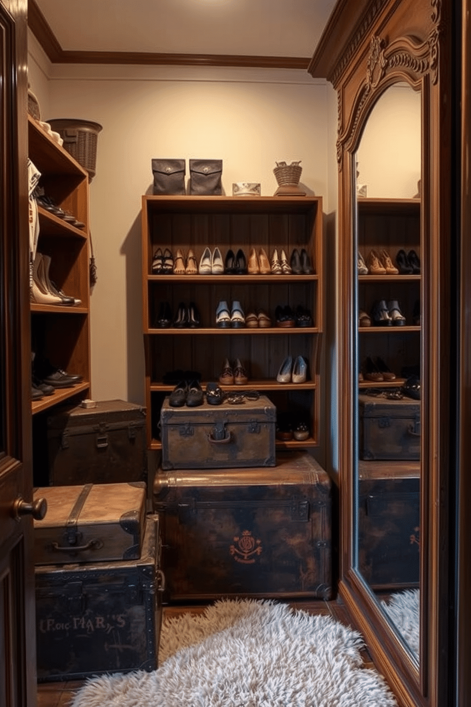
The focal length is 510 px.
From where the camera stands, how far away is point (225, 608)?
7.23 feet

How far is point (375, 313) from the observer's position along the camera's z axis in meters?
1.92

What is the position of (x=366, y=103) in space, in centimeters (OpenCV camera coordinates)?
(49, -94, 190)

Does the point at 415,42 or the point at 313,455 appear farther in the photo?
the point at 313,455

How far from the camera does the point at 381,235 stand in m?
1.80

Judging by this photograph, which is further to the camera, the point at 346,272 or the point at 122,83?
the point at 122,83

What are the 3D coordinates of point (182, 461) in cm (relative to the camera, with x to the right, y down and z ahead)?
(-25, 51, 242)

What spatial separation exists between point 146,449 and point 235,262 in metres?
1.10

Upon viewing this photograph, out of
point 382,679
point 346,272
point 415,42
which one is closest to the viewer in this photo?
point 415,42

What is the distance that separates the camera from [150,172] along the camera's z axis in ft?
9.53

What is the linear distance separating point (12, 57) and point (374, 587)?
1.99 meters

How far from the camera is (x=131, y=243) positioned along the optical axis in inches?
115

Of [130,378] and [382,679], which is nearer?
[382,679]

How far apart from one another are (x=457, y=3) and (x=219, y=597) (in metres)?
2.32

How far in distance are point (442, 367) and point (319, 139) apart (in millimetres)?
2054

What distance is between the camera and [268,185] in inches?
116

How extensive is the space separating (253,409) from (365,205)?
3.39 ft

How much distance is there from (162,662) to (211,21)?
2843mm

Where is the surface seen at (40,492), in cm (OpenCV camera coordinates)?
(-82, 58, 213)

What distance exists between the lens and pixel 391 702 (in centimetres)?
163

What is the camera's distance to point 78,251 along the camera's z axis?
8.79 feet

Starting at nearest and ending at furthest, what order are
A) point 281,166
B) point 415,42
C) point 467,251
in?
point 467,251
point 415,42
point 281,166

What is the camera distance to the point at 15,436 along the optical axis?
1.09 meters
